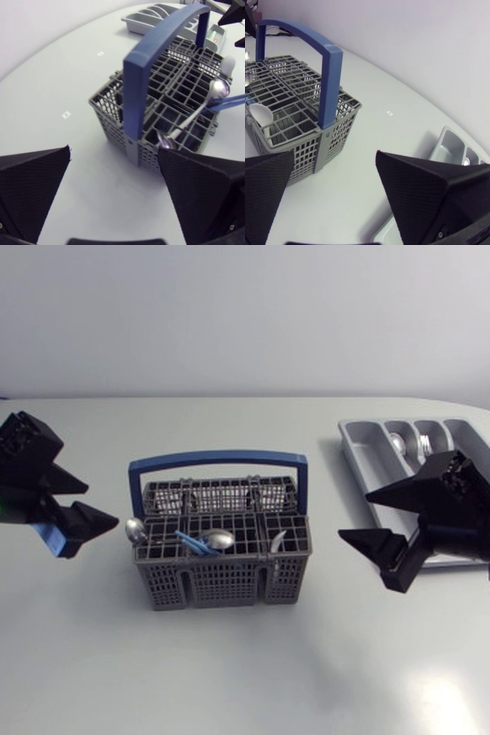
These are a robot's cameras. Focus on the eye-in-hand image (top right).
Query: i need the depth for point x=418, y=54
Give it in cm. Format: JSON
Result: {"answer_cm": 59.1}
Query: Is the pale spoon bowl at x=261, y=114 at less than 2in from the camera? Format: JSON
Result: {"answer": false}
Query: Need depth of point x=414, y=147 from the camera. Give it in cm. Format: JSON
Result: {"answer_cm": 38.3}
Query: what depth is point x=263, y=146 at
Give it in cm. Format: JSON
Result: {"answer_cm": 13.3}
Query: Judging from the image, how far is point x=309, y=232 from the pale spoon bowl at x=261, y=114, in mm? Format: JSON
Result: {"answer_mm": 178}
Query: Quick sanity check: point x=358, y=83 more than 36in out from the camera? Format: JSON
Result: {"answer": false}
